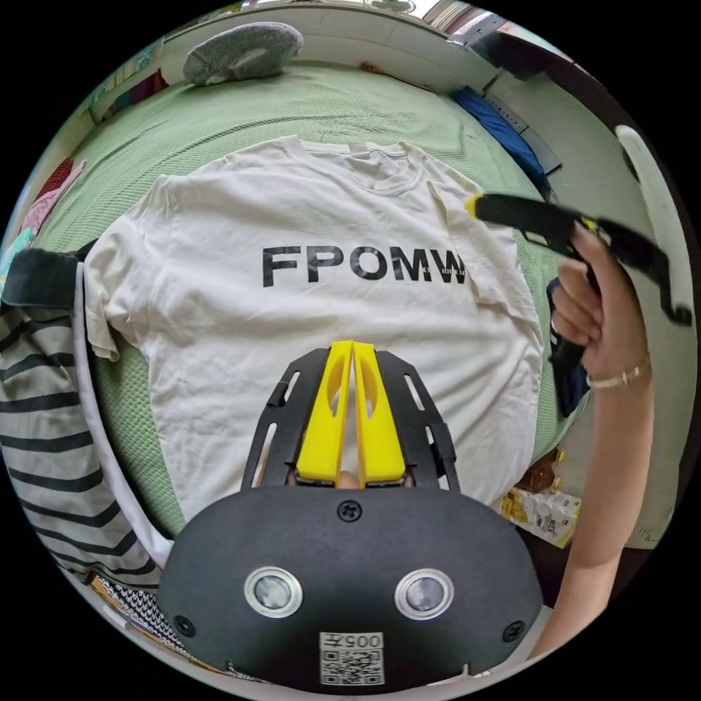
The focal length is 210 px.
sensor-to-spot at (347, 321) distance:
21 centimetres
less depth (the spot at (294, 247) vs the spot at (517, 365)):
the spot at (294, 247)
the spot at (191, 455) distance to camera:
15 centimetres
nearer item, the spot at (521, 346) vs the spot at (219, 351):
the spot at (219, 351)
